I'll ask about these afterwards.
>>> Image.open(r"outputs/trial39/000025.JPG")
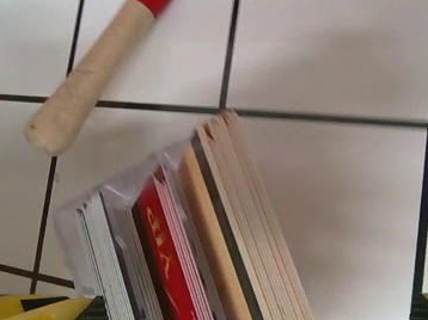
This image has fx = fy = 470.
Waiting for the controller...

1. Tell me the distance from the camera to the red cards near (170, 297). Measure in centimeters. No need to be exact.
18 cm
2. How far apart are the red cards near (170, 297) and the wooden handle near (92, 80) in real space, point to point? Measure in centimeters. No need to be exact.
11 cm
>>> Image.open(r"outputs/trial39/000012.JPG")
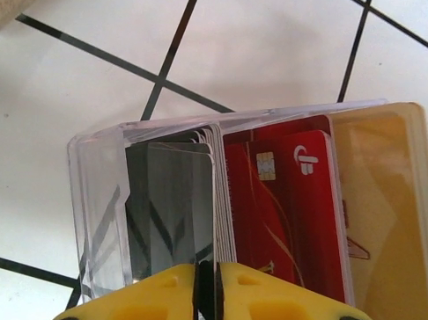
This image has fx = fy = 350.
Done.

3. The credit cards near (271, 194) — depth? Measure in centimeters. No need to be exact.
13 cm
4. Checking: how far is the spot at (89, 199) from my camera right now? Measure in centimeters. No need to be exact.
15 cm
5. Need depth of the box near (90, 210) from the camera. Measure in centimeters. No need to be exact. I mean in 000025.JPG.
20 cm
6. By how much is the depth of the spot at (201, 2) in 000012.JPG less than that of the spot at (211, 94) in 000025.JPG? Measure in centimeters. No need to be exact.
7 cm
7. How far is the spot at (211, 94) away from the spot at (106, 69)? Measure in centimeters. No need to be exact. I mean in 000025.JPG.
5 cm
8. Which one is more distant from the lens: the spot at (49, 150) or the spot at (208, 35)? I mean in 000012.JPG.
the spot at (208, 35)
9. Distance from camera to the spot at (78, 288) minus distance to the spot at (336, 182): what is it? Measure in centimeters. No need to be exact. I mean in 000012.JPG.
4 cm
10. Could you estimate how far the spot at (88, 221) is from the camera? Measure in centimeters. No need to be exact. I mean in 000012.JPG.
15 cm
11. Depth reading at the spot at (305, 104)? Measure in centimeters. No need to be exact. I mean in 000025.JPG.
22 cm
